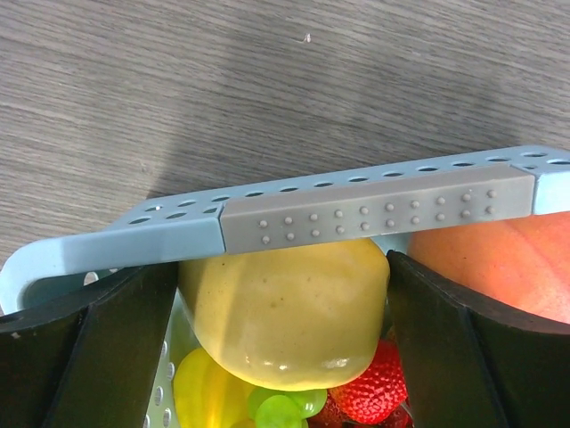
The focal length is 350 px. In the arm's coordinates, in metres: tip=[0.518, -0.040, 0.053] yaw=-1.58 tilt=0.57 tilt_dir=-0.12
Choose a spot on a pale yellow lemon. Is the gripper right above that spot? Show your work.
Pale yellow lemon: pixel (285, 303)
Where the gripper would land: (280, 255)
Offset right in the image ≈ -0.001 m
Offset up in the image ≈ 0.000 m
Image right, in the arm's axes = (cos(yaw), sin(yaw)) = (cos(-1.58), sin(-1.58)) = (-0.009, -1.000)
Image up, in the arm's axes = (-sin(yaw), cos(yaw)) = (1.000, -0.009)
Move = offset right × image right + offset up × image up = -0.001 × (-0.009, -1.000) + 0.000 × (1.000, -0.009) = (0.000, 0.001) m
Goal = tip + move = (0.518, -0.040) + (0.000, 0.001) = (0.518, -0.039) m
Length of the move = √(0.000² + 0.001²) = 0.001 m
Lined up (within 0.02 m)? 0.001 < 0.02, so yes
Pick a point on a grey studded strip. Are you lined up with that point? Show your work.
Grey studded strip: pixel (374, 214)
Where the gripper would land: (280, 255)
Offset right in the image ≈ 0.020 m
Offset up in the image ≈ 0.036 m
Image right, in the arm's axes = (cos(yaw), sin(yaw)) = (cos(-1.58), sin(-1.58)) = (-0.009, -1.000)
Image up, in the arm's axes = (-sin(yaw), cos(yaw)) = (1.000, -0.009)
Move = offset right × image right + offset up × image up = 0.020 × (-0.009, -1.000) + 0.036 × (1.000, -0.009) = (0.036, -0.020) m
Goal = tip + move = (0.518, -0.040) + (0.036, -0.020) = (0.554, -0.060) m
Length of the move = √(0.036² + (-0.020)²) = 0.041 m
Lined up (within 0.02 m)? 0.041 ≥ 0.02, so no
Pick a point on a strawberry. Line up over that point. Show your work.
Strawberry: pixel (374, 390)
Where the gripper would land: (280, 255)
Offset right in the image ≈ 0.038 m
Offset up in the image ≈ -0.051 m
Image right, in the arm's axes = (cos(yaw), sin(yaw)) = (cos(-1.58), sin(-1.58)) = (-0.009, -1.000)
Image up, in the arm's axes = (-sin(yaw), cos(yaw)) = (1.000, -0.009)
Move = offset right × image right + offset up × image up = 0.038 × (-0.009, -1.000) + (-0.051) × (1.000, -0.009) = (-0.051, -0.038) m
Goal = tip + move = (0.518, -0.040) + (-0.051, -0.038) = (0.467, -0.078) m
Length of the move = √((-0.051)² + (-0.038)²) = 0.064 m
Lined up already (within 0.02 m)? 0.064 ≥ 0.02, so no
